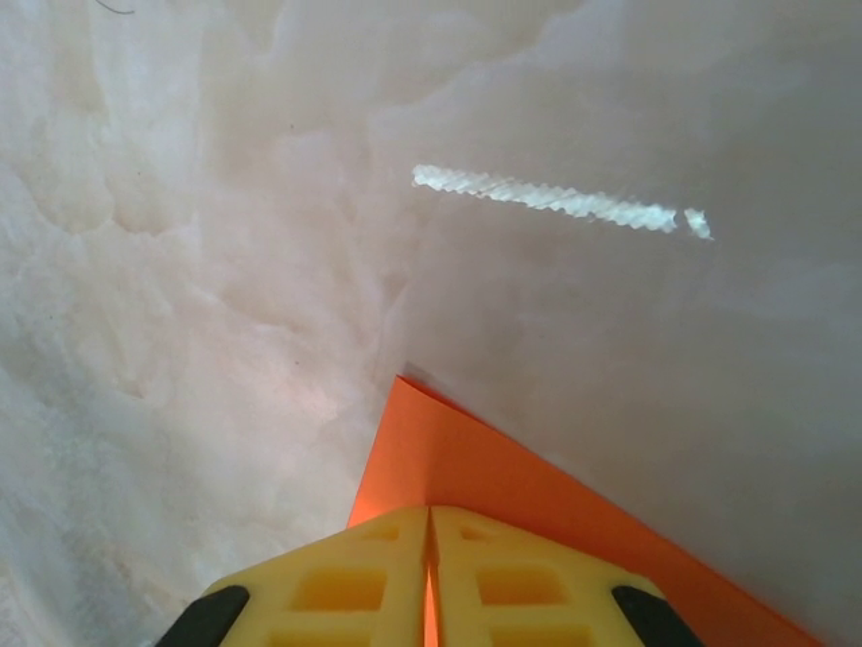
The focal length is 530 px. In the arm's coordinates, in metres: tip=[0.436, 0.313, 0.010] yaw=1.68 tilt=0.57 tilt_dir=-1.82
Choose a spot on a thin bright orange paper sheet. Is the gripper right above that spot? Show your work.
Thin bright orange paper sheet: at (435, 454)
Spot straight below the gripper: (436, 527)
Offset right in the picture ≈ 0.001 m
Offset up in the picture ≈ 0.016 m
Picture right, in the arm's axes = (cos(yaw), sin(yaw)) = (cos(1.68), sin(1.68)) = (-0.109, 0.994)
Picture up, in the arm's axes = (-sin(yaw), cos(yaw)) = (-0.994, -0.109)
Move = offset right × picture right + offset up × picture up = 0.001 × (-0.109, 0.994) + 0.016 × (-0.994, -0.109) = (-0.016, -0.001) m
Goal = tip + move = (0.436, 0.313) + (-0.016, -0.001) = (0.420, 0.312) m
Length of the move = √((-0.016)² + (-0.001)²) = 0.016 m
Lined up (within 0.02 m)? 0.016 < 0.02, so yes
